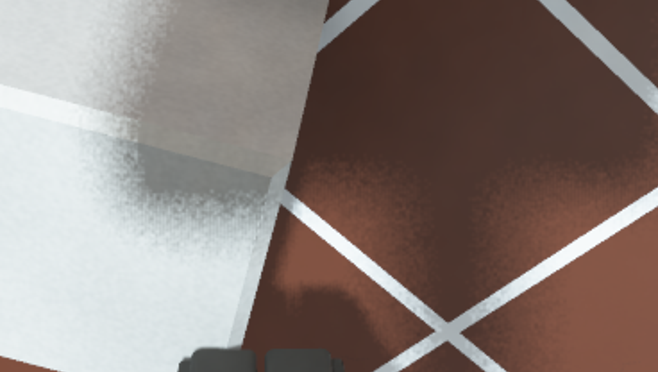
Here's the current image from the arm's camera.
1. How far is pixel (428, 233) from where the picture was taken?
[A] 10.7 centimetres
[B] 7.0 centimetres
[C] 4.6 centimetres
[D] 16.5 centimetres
[D] 16.5 centimetres
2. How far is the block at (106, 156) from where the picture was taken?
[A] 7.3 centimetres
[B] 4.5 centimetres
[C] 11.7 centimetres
[C] 11.7 centimetres
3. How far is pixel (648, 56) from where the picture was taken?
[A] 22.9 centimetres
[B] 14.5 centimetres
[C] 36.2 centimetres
[B] 14.5 centimetres
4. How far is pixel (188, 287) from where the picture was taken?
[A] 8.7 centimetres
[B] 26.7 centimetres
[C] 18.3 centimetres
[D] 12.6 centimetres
[D] 12.6 centimetres
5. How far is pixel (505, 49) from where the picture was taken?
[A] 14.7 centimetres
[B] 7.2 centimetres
[A] 14.7 centimetres
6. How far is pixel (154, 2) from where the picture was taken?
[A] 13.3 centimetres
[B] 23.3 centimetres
[A] 13.3 centimetres
